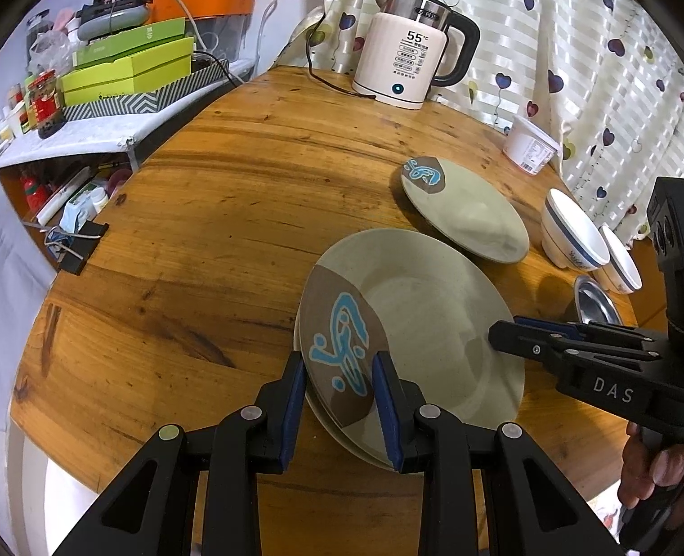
true distance the spot at 365,353 to the spot at 161,422 (m): 0.11
nearest pick (the spot at 415,239, the spot at 272,482): spot at 272,482
the spot at 160,226 depth (m): 0.17
nearer the camera, the spot at 130,204 or the spot at 300,71: spot at 130,204
the spot at 161,422 distance from lens (m): 0.11
the spot at 365,353 depth (m): 0.13
real distance the spot at 272,482 to the spot at 415,239 (m): 0.17
